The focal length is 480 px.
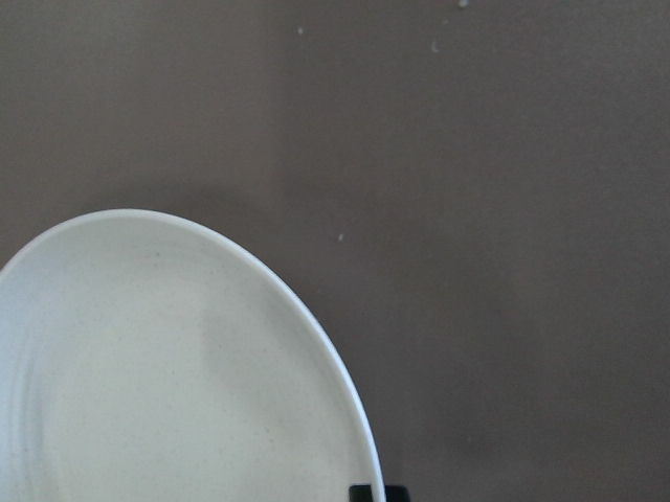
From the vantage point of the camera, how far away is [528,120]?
15.7 cm

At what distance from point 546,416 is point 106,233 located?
16.8cm

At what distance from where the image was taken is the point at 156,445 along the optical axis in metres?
0.198

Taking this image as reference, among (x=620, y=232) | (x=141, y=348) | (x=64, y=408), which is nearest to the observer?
(x=620, y=232)

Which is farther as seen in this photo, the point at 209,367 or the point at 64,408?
the point at 64,408

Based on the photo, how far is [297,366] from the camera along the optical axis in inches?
6.67

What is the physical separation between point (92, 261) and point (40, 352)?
0.059m

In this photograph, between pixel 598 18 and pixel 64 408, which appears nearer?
pixel 598 18

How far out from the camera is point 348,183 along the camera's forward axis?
17.7 cm

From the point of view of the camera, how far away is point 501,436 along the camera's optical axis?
0.524 ft

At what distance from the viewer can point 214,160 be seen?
196 millimetres

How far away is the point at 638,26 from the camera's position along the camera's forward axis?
0.147 m

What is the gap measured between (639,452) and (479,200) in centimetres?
9.1

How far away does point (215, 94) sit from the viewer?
0.641 ft

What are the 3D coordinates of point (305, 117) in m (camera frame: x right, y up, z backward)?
(-0.012, 0.050, -0.182)

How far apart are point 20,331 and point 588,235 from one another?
0.751 ft

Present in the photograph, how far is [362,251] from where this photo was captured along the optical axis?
175 millimetres

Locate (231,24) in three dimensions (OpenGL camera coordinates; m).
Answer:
(-0.042, 0.090, -0.193)

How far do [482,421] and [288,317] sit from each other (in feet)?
0.243

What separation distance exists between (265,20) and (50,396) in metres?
0.189

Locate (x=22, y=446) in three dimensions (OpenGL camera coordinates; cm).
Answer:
(-14.6, -9.1, -22.4)

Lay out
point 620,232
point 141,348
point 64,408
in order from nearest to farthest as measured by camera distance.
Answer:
point 620,232 < point 141,348 < point 64,408
